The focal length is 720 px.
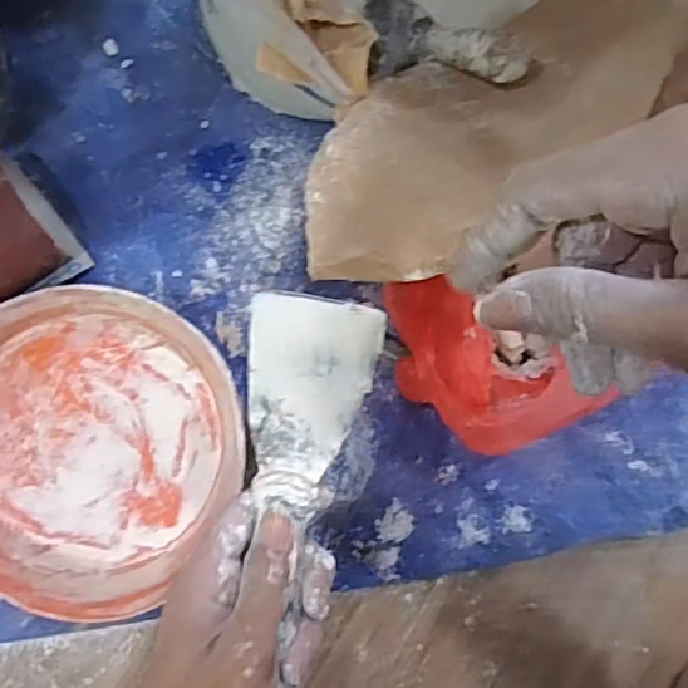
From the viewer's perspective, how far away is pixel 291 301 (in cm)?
33.0

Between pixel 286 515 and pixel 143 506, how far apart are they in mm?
219

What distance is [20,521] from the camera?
1.614ft

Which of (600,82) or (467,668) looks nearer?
(600,82)

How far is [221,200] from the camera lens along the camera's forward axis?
513 mm

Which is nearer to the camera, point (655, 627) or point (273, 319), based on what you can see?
point (273, 319)

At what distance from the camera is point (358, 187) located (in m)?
0.373

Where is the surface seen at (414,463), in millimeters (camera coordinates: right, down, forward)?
(51, 87, 523)

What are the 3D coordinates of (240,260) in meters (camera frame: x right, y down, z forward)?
(-0.077, -0.061, 0.525)

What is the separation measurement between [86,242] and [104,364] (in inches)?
3.53

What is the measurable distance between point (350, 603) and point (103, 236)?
0.325 meters

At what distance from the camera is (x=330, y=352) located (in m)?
0.330

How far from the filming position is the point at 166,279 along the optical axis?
20.44 inches

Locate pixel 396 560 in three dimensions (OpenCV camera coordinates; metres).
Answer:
(0.037, 0.157, 0.521)

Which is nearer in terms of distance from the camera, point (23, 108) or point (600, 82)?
point (600, 82)

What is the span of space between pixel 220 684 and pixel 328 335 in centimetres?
15.6

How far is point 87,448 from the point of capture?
19.84 inches

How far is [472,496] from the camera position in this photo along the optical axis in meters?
0.523

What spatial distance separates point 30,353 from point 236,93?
24.3 cm

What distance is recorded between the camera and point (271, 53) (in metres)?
0.362

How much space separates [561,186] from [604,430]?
37.6 centimetres

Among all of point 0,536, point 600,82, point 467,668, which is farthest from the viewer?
point 467,668

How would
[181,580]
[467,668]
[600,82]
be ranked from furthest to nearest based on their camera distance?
[467,668] → [600,82] → [181,580]
